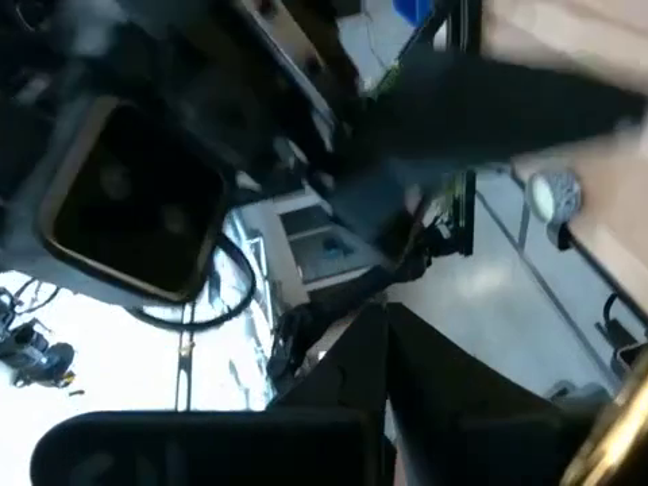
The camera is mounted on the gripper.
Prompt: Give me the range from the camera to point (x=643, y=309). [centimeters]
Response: 40.6 cm, roughly.

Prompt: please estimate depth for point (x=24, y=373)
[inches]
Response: 108.0 in or so.

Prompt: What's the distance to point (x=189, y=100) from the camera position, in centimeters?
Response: That's 11.8 cm.

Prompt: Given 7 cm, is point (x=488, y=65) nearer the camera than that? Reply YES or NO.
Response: NO

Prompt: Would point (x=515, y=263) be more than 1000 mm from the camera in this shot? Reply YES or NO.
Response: YES

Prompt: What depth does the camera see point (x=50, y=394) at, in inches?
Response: It's 117.0 in away.

